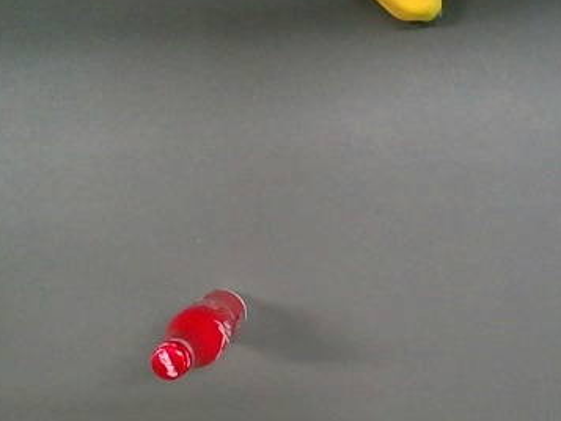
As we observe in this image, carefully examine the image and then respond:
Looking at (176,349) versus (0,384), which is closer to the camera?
(176,349)

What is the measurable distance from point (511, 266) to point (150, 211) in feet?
1.174

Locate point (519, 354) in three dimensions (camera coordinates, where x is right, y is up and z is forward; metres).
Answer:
(0.237, -0.143, 0.598)

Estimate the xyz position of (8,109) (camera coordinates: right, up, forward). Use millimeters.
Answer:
(-261, 97, 635)

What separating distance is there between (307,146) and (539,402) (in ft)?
1.135

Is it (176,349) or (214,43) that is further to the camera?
(214,43)

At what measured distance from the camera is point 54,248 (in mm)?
640

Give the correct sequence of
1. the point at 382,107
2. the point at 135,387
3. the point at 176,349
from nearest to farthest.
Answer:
the point at 176,349 < the point at 382,107 < the point at 135,387

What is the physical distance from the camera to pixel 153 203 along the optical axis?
625mm

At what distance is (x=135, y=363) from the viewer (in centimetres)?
64.1

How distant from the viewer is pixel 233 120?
609 mm

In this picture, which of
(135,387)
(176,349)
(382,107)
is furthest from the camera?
(135,387)

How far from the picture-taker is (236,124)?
1.997ft

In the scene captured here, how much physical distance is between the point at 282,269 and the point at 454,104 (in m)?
0.228

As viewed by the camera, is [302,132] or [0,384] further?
[0,384]

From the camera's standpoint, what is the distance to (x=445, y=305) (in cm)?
60.0

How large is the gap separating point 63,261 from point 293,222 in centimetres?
23.4

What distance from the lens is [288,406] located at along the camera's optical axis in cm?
62.4

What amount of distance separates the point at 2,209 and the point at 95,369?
0.605 ft

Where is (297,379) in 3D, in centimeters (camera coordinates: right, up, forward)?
(1.7, -17.1, 62.1)

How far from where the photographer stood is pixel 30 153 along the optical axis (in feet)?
2.084

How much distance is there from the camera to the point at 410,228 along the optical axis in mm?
599
